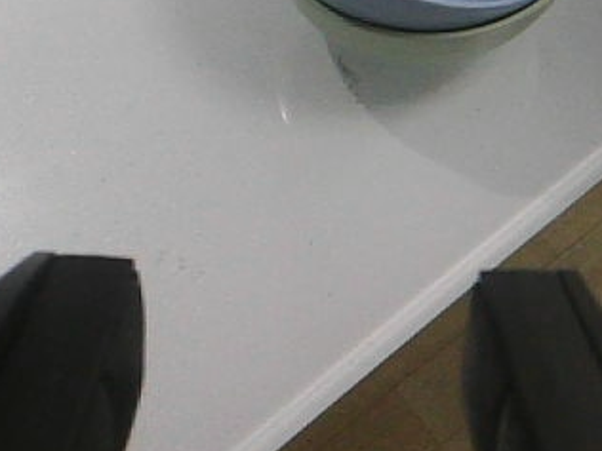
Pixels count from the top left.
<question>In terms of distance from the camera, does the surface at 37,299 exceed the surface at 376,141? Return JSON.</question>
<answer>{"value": false}</answer>
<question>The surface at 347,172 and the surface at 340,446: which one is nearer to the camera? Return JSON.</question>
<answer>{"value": "surface at 347,172"}</answer>
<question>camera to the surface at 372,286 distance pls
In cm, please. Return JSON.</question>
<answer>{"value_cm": 36.1}</answer>
